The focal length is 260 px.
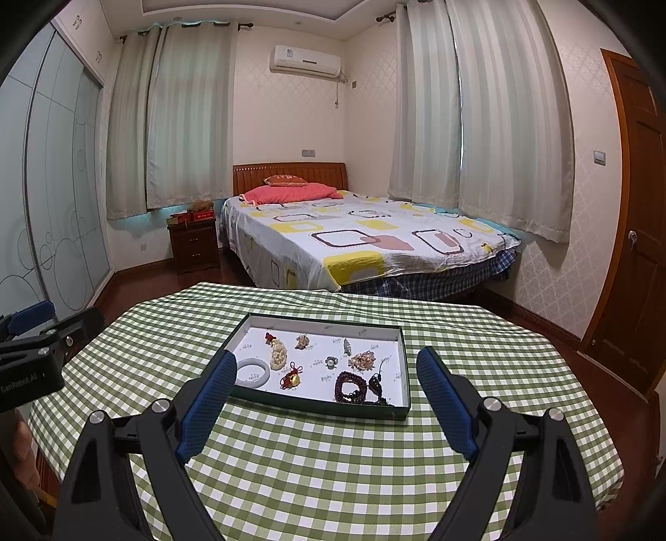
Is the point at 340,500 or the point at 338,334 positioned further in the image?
the point at 338,334

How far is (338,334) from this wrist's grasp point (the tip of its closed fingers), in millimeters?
393

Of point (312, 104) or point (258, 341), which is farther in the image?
point (312, 104)

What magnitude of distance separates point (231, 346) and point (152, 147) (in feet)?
7.635

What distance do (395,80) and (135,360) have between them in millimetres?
2794

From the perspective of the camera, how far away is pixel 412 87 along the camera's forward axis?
5.294ft

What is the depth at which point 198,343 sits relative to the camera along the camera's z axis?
48.8 centimetres

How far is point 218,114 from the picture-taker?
190.4 centimetres

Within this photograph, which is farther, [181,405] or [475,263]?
[475,263]

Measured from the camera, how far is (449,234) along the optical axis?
119.1 cm

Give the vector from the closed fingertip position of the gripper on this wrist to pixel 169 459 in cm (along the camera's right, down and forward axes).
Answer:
(-4.3, 1.1, -8.2)

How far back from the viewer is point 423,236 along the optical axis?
1114 millimetres

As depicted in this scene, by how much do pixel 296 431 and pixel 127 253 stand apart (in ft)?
8.751

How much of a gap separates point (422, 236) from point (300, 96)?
7.792 feet

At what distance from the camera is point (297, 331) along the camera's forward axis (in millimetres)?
530

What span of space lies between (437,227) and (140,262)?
267.1cm

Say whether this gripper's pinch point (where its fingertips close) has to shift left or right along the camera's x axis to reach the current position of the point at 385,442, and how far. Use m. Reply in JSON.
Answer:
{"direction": "right", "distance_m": 0.081}

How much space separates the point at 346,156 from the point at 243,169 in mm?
1269

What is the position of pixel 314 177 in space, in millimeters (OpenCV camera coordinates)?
(-117, -1239, 2731)

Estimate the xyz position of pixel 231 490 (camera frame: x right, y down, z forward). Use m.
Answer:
(-0.113, 0.247, 0.219)

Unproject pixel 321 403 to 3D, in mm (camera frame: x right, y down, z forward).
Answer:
(-4, 163, 327)

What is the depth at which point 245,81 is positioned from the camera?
6.396ft

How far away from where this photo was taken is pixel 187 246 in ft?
6.702

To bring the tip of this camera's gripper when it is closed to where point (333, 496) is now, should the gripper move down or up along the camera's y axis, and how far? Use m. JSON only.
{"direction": "down", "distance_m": 0.209}

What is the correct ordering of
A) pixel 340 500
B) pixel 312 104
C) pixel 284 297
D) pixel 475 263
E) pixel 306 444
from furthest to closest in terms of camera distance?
pixel 312 104, pixel 475 263, pixel 284 297, pixel 306 444, pixel 340 500

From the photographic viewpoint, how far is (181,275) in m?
2.086

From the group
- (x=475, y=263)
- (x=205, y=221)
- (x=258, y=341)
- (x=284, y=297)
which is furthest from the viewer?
(x=205, y=221)
